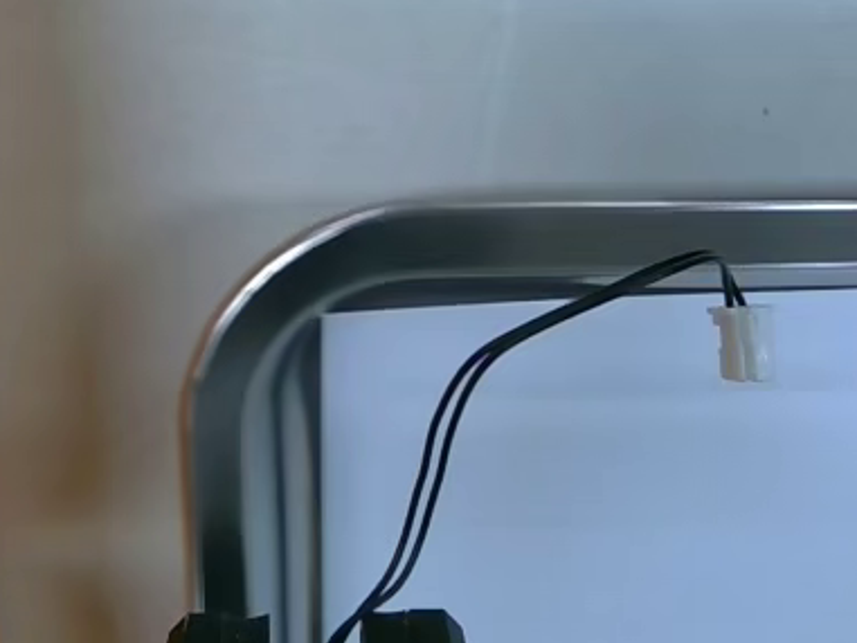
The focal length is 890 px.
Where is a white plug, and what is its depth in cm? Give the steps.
Position in the image: (747, 345)
Opposite edges: (720, 343), (772, 343)
Size in the image = 772 - 720 = 52 px
True size ≈ 1.0 cm
Distance from the camera = focal length * true size / size in the image = 890 * 1.0 / 52 = 17.1 cm
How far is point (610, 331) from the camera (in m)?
0.175
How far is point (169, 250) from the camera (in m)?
0.169
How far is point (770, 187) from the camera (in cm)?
17.1
